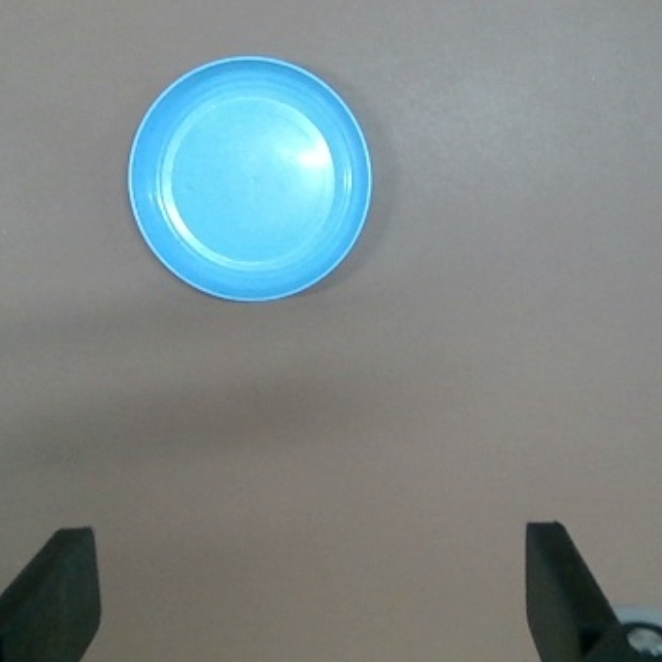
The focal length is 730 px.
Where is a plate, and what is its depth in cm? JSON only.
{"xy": [249, 157], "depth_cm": 60.0}
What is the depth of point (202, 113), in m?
0.596
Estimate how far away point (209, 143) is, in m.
0.599
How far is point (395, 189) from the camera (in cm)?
61.1
